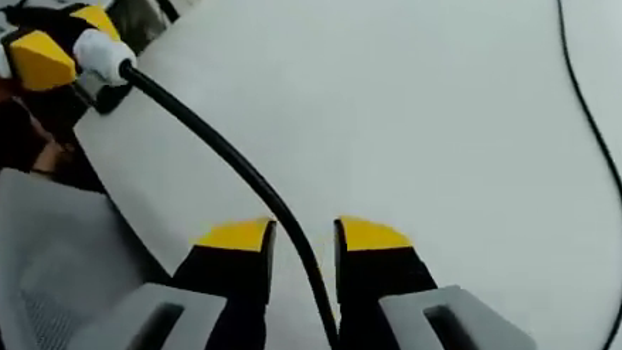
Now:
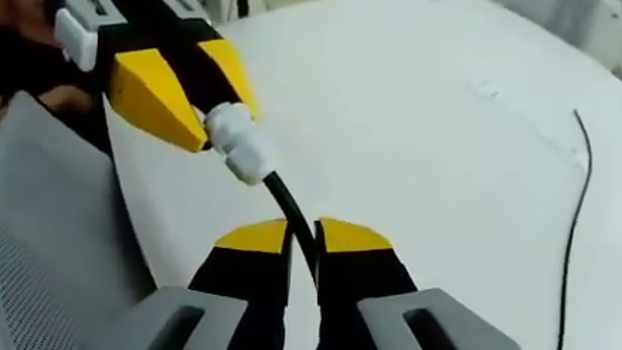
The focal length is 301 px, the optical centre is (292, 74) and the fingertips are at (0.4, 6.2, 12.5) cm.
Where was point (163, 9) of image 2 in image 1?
[47, 10]
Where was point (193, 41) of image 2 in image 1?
[66, 15]
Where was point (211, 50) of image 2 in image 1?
[80, 14]
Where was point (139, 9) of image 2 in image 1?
[28, 18]
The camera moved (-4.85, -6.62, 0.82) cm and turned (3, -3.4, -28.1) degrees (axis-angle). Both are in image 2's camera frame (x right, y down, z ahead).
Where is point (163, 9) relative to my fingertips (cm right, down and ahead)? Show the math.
Same point in image 1: (47, 10)
Lens distortion: too large to triangulate
Estimated depth ≈ 14.2 cm
Right of the camera ≈ -6.6 cm
Down from the camera ≈ -3.4 cm
From the fingertips = (right, down, depth) - fingertips = (-6.6, -3.4, 14.2) - (0.4, 6.2, 12.5) = (-7.0, -9.6, 1.7) cm
Between the fingers? no
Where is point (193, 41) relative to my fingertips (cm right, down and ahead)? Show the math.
Same point in image 1: (66, 15)
Lens distortion: too large to triangulate
Estimated depth ≈ 13.6 cm
Right of the camera ≈ -4.7 cm
Down from the camera ≈ -1.5 cm
From the fingertips = (right, down, depth) - fingertips = (-4.7, -1.5, 13.6) - (0.4, 6.2, 12.5) = (-5.1, -7.7, 1.1) cm
Between the fingers? no
